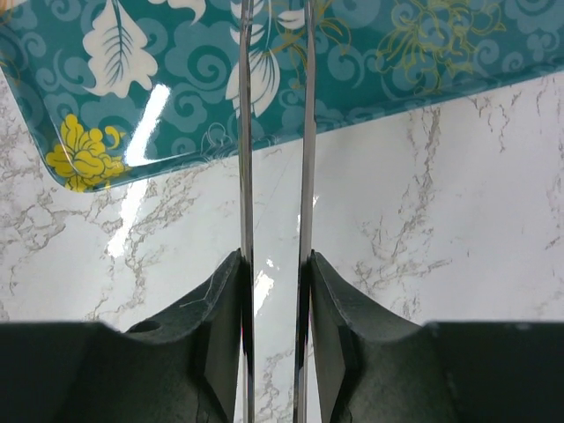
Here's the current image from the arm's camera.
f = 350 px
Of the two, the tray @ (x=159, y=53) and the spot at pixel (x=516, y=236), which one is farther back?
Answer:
The spot at pixel (x=516, y=236).
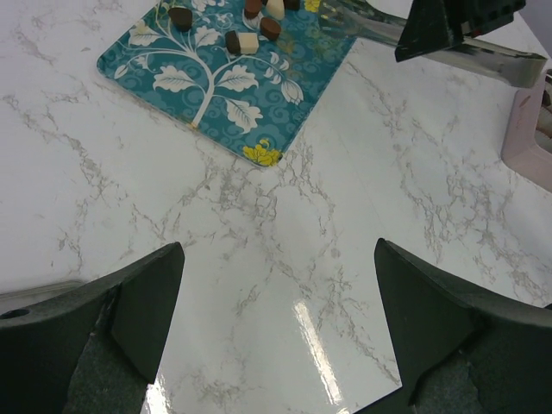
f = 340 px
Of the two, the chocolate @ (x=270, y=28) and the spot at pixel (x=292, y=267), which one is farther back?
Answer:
The chocolate @ (x=270, y=28).
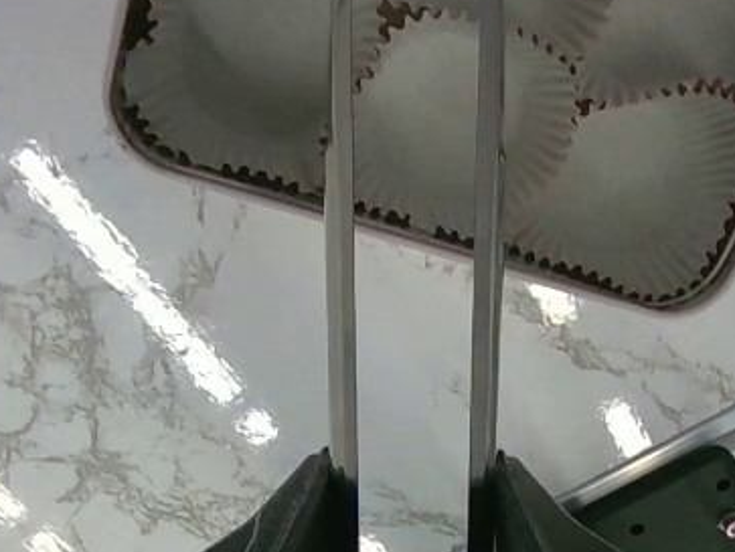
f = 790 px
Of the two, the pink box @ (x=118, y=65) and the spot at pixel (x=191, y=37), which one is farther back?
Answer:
The spot at pixel (x=191, y=37).
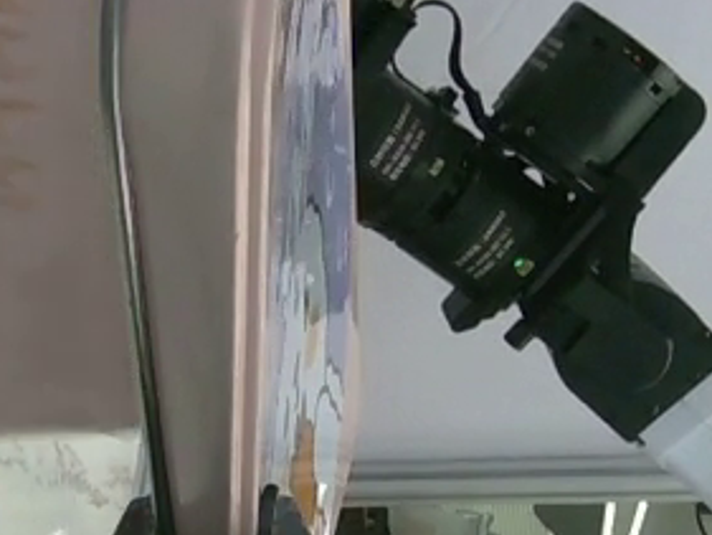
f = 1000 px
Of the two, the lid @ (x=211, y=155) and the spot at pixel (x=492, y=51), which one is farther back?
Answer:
The spot at pixel (x=492, y=51).
